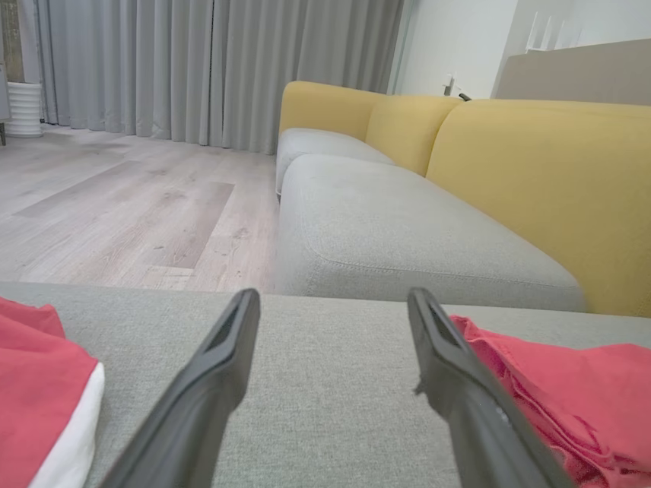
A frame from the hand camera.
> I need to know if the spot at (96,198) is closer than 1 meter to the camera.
no
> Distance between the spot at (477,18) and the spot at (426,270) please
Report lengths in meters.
about 1.90 meters
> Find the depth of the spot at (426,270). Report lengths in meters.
about 0.62 meters
